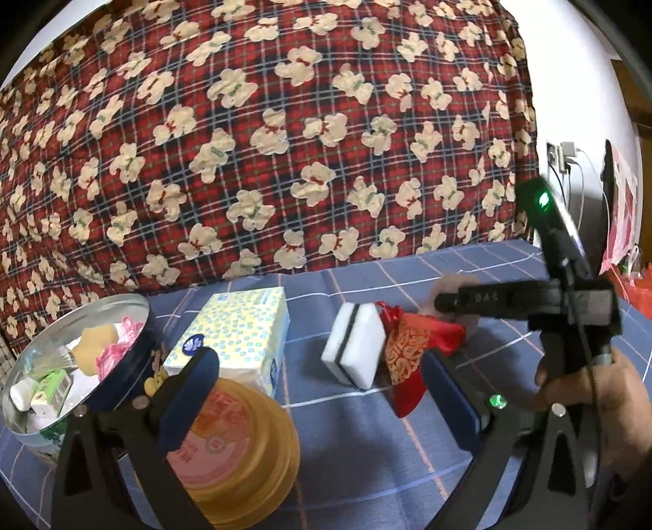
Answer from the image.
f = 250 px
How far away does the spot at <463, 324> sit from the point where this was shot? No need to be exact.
approx. 20 centimeters
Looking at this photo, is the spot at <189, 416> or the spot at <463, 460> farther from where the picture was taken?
the spot at <463, 460>
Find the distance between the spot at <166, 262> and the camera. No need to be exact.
approx. 39 centimeters
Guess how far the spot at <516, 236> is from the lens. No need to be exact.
approx. 51 centimeters
